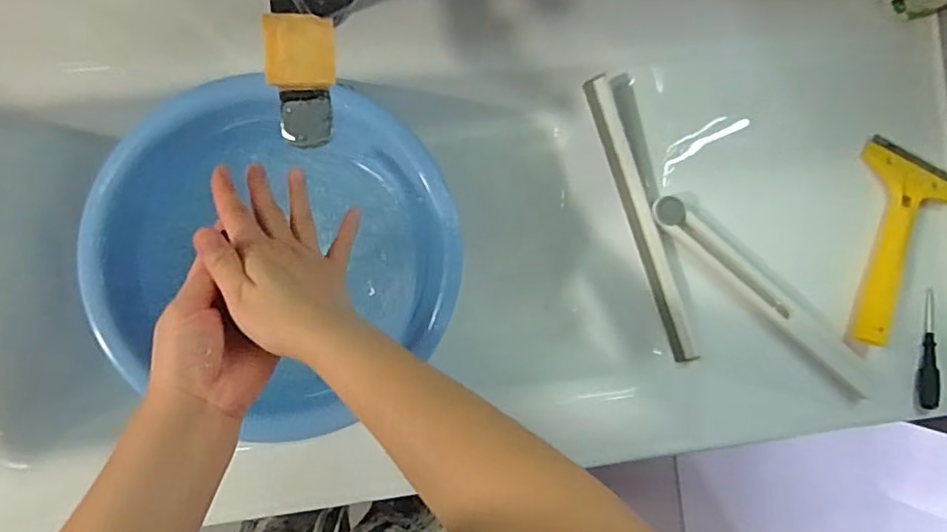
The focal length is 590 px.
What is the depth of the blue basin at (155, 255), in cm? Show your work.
Endpoints: (74, 258), (462, 258)
Physical size ≈ 37.2 cm
Apparent size = 462 - 74 = 388 px
Distance = focal length * physical size / apparent size = 590 * 37.2 / 388 = 56.6 cm
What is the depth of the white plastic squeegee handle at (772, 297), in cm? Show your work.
Endpoints: (658, 198), (869, 382)
Physical size ≈ 26.7 cm
Apparent size = sqrt((869 - 658)^2 + (382 - 198)^2) = 280 px
Distance = focal length * physical size / apparent size = 590 * 26.7 / 280 = 56.3 cm
